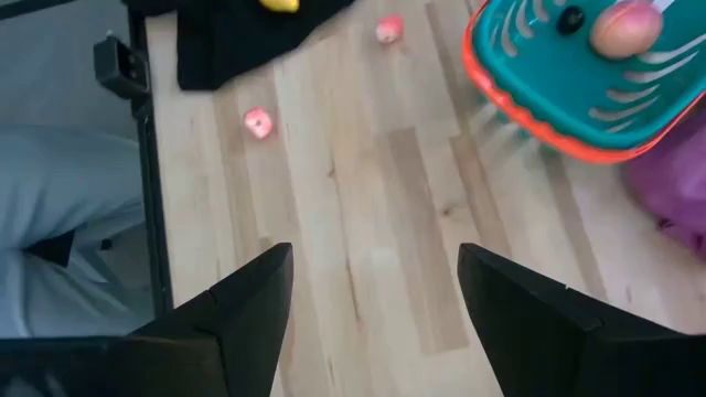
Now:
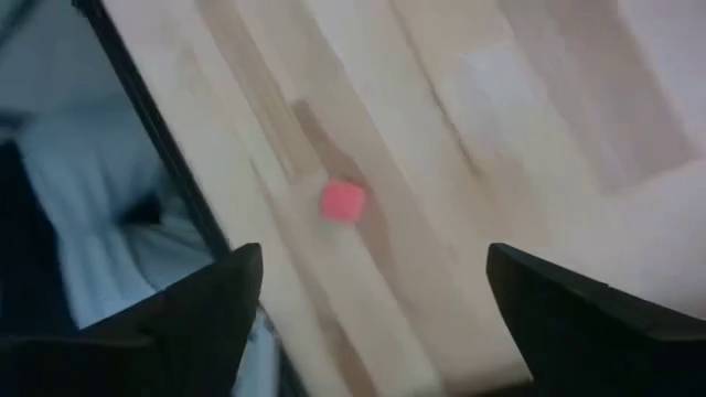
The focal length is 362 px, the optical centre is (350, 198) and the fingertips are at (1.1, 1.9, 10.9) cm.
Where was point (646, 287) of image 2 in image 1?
out of view
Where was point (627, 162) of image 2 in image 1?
[437, 339]
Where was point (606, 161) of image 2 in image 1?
[427, 335]
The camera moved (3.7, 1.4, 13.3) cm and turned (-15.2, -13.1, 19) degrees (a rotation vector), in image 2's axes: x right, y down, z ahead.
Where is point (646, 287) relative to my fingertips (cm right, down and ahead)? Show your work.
Same point in image 1: out of view, so can't triangulate
Depth ≈ 18.8 cm
Right of the camera ≈ 15.7 cm
Down from the camera ≈ 4.7 cm
From the fingertips = (right, down, depth) - fingertips = (15.7, 4.7, 18.8) - (1.1, 1.9, 10.9) = (14.6, 2.8, 7.9) cm
Is that point where the fingertips would close? no
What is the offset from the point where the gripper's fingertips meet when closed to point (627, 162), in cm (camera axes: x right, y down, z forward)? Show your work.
Same point in image 1: (437, 339)
Lens distortion: small
With the camera's turn undone = (437, 339) rotated by (15.2, 13.1, -19) degrees = (551, 195)
Disparity in x = 551 - 627 = -76 px
Pixels from centre = 551 - 350 = 201 px
Depth = (focal length × move right - pixels from centre × move ahead) / disparity = (362 × 3.7 - 201 × 13.3) / (-76) = (1339.4 - 2673.3) / (-76) = -1333.9 / (-76) = 17.6 cm
Right of the camera ≈ 13.7 cm
Down from the camera ≈ -1.8 cm
From the fingertips = (right, down, depth) - fingertips = (13.7, -1.8, 17.6) - (1.1, 1.9, 10.9) = (12.6, -3.7, 6.7) cm
Is that point where the fingertips would close? no
